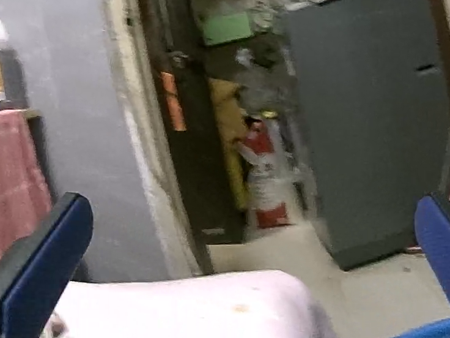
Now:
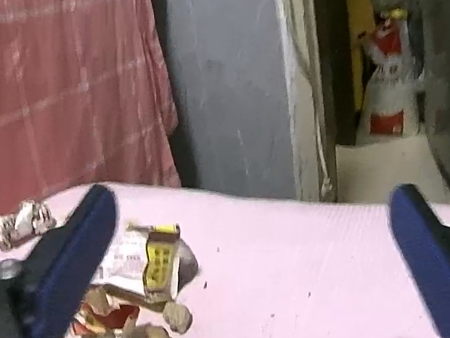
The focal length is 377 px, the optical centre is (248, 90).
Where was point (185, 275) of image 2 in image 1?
[57, 332]
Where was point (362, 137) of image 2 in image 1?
[251, 232]
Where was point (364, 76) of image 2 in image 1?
[243, 176]
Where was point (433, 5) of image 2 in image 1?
[295, 101]
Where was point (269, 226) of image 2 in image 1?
[115, 298]
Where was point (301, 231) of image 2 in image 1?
[135, 299]
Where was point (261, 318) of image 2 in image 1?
out of view
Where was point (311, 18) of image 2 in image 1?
[161, 138]
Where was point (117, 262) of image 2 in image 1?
hidden
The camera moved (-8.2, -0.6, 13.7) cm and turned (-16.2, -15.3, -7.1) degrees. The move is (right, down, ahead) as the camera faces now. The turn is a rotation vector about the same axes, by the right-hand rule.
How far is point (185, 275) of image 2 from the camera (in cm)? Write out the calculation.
Match in image 1: (57, 332)
Lens distortion: too large to triangulate
Estimated depth ~ 25.2 cm
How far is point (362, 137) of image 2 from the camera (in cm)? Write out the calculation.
Match in image 1: (251, 232)
Lens distortion: too large to triangulate
Estimated depth ~ 155.2 cm
